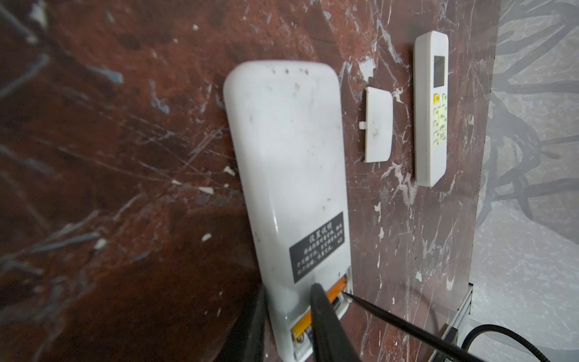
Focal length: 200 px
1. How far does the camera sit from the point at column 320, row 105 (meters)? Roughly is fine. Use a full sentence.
From where the picture was taken, the point at column 320, row 105 is about 0.09 meters away.
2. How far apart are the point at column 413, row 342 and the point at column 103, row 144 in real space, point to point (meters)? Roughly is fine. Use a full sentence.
The real-world distance between the point at column 413, row 342 and the point at column 103, row 144 is approximately 0.36 meters.
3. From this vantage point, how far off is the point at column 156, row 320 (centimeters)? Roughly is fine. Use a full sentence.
The distance between the lens and the point at column 156, row 320 is 7 centimeters.
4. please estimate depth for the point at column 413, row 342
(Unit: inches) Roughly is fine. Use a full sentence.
The distance between the lens and the point at column 413, row 342 is 10 inches.
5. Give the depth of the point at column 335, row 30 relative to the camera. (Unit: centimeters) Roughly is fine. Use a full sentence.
The distance between the lens and the point at column 335, row 30 is 12 centimeters.
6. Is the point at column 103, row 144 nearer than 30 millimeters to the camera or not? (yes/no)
No.
